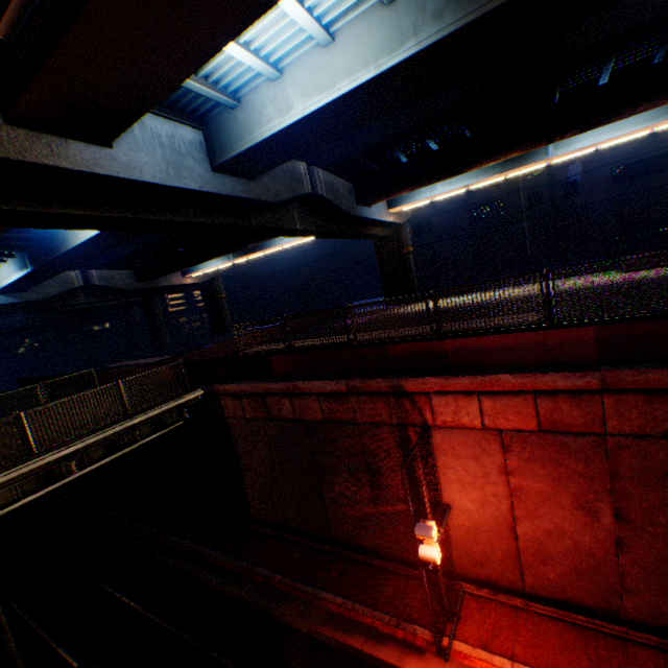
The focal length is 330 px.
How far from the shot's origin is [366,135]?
16.3 meters

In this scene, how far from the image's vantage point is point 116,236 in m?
17.3

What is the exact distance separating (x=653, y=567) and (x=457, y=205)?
36.3 metres

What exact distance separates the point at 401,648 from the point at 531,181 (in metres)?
39.6

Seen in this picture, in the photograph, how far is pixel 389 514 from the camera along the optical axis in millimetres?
10430

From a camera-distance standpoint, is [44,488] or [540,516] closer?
[540,516]

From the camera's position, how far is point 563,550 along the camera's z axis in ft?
26.4

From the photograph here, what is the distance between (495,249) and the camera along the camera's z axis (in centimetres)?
3625

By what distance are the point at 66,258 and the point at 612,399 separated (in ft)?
83.8

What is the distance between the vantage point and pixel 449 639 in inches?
322

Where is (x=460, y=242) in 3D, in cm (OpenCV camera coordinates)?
(1437, -1035, 3784)

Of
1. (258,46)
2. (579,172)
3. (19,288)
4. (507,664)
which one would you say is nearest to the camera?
(507,664)

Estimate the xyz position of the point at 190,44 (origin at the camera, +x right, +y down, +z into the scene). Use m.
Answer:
(-2.64, -5.33, 6.15)

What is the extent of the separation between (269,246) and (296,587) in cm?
2734

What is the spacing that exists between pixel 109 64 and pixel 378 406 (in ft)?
31.7

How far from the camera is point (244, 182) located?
12930 millimetres

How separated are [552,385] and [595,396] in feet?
2.66

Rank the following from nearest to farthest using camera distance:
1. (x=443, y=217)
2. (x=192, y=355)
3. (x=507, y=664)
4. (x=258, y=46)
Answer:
(x=507, y=664) < (x=258, y=46) < (x=192, y=355) < (x=443, y=217)

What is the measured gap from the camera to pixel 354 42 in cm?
836

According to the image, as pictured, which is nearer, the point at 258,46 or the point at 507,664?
the point at 507,664

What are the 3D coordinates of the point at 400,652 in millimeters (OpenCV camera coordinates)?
(1626, 7824, 8195)

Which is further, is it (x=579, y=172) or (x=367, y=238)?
(x=579, y=172)

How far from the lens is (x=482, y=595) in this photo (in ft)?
30.1
